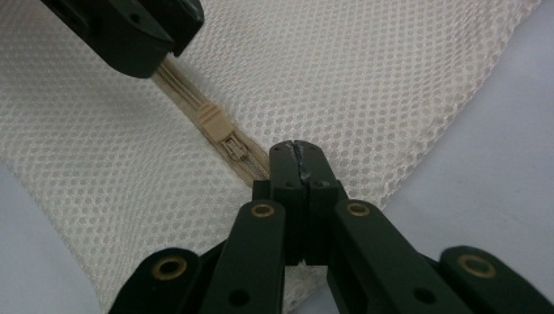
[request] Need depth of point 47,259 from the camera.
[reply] Roughly 115 mm
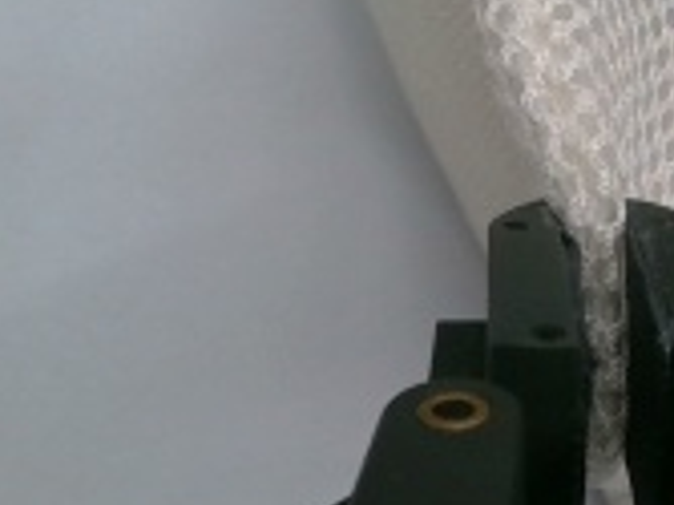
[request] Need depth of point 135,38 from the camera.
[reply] Roughly 274 mm
